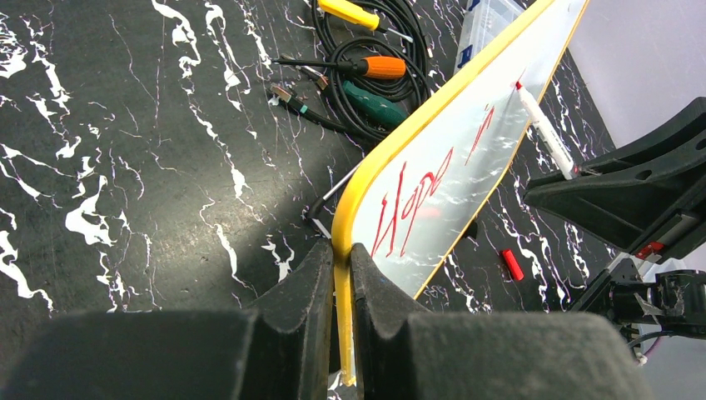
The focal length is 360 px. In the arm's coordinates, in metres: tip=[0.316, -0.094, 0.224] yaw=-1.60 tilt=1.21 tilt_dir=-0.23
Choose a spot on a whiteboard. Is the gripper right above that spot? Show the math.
Whiteboard: at (422, 183)
Spot straight below the gripper: (236, 278)
Error right in the picture ≈ 0.045 m
Error up in the picture ≈ 0.035 m
Picture right, in the arm's axes = (cos(yaw), sin(yaw)) = (cos(-1.60), sin(-1.60)) = (-0.029, -1.000)
Picture up, in the arm's axes = (-sin(yaw), cos(yaw)) = (1.000, -0.029)
Move = error right × picture right + error up × picture up = 0.045 × (-0.029, -1.000) + 0.035 × (1.000, -0.029) = (0.034, -0.046) m
Target = tip + move = (0.316, -0.094) + (0.034, -0.046) = (0.350, -0.140) m
Length of the move = √(0.034² + (-0.046)²) = 0.057 m
Lined up (within 0.02 m)? 0.057 ≥ 0.02, so no
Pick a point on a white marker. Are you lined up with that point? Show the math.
White marker: at (559, 154)
Spot straight below the gripper: (236, 278)
Error right in the picture ≈ 0.184 m
Error up in the picture ≈ 0.082 m
Picture right, in the arm's axes = (cos(yaw), sin(yaw)) = (cos(-1.60), sin(-1.60)) = (-0.029, -1.000)
Picture up, in the arm's axes = (-sin(yaw), cos(yaw)) = (1.000, -0.029)
Move = error right × picture right + error up × picture up = 0.184 × (-0.029, -1.000) + 0.082 × (1.000, -0.029) = (0.077, -0.186) m
Target = tip + move = (0.316, -0.094) + (0.077, -0.186) = (0.393, -0.280) m
Length of the move = √(0.077² + (-0.186)²) = 0.201 m
Lined up (within 0.02 m)? 0.201 ≥ 0.02, so no
